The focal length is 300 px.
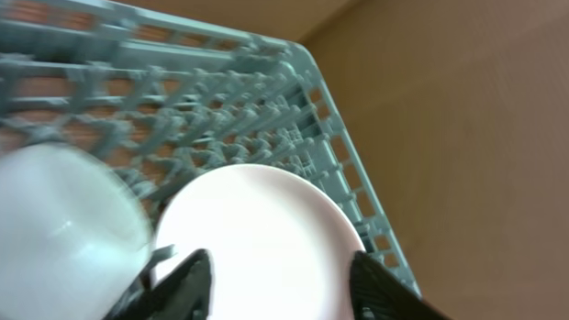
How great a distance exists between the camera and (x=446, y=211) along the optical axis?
50.9 centimetres

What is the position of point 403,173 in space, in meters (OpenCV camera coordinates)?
(0.217, 0.025, 0.547)

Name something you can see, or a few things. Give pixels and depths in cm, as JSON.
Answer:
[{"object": "white bowl", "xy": [52, 232], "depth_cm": 13.8}]

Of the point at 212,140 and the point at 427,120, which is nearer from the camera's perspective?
the point at 212,140

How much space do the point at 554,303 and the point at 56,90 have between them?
2.231 ft

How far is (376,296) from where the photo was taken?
0.230 ft

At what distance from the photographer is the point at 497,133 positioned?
1.506 ft

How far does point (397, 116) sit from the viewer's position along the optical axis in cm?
54.4

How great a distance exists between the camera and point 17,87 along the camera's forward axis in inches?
9.26

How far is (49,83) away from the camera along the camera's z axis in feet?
0.837

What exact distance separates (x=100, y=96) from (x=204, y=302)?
0.891 ft

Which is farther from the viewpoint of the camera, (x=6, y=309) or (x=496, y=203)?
(x=496, y=203)

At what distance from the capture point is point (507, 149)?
0.453m

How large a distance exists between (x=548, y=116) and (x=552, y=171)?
0.253 ft

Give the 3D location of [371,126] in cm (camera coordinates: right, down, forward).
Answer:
(16.6, -6.4, 57.4)

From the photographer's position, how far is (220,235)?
26.7 centimetres

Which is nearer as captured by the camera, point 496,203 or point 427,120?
point 496,203

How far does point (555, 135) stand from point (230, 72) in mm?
462
